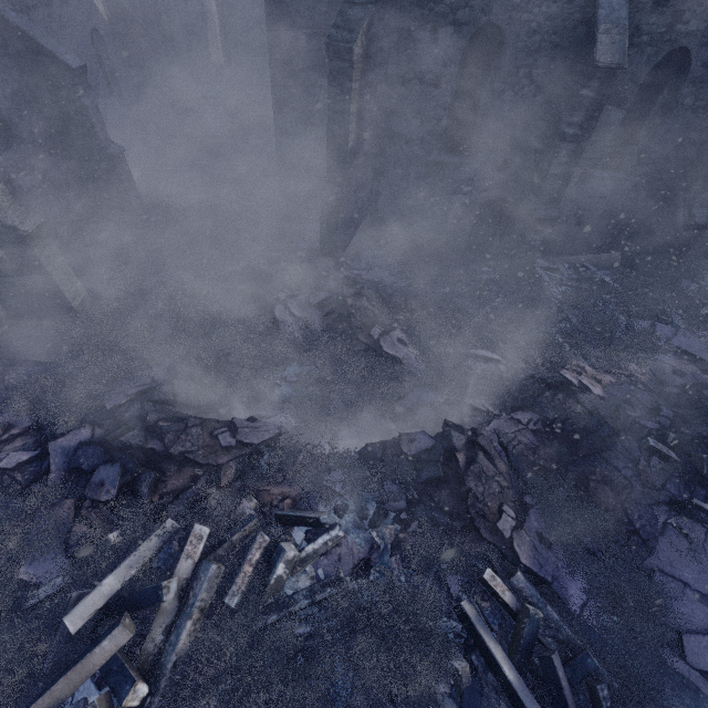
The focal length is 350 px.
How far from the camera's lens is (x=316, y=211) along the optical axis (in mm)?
12172

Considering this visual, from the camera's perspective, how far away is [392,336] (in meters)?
7.83

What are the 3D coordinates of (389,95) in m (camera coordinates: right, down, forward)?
(0.81, -5.82, 7.97)

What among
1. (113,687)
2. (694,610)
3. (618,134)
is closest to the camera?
(113,687)

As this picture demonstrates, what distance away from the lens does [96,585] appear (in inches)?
181

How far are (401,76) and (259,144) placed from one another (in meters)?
10.5

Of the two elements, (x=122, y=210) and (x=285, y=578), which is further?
(x=122, y=210)

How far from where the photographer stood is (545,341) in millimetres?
8219

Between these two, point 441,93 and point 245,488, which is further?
point 441,93

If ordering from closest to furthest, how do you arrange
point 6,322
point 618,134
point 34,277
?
1. point 34,277
2. point 6,322
3. point 618,134

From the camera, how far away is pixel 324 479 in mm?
5832

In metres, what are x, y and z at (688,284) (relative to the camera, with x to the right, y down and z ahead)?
(10.30, -2.13, 10.89)

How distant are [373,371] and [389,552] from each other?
3.19m

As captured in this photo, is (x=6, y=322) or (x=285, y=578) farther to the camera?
(x=6, y=322)

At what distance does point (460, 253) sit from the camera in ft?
36.3

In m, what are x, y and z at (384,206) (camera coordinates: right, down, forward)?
(0.84, -4.09, 9.81)

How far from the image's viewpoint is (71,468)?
18.0ft

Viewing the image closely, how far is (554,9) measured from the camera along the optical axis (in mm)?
7090

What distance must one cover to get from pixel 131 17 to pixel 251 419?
15493 mm

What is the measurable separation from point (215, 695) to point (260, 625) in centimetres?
75

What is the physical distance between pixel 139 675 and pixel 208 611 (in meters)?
0.84

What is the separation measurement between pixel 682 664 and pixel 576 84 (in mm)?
9938

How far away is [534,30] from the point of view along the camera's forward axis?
24.0 feet
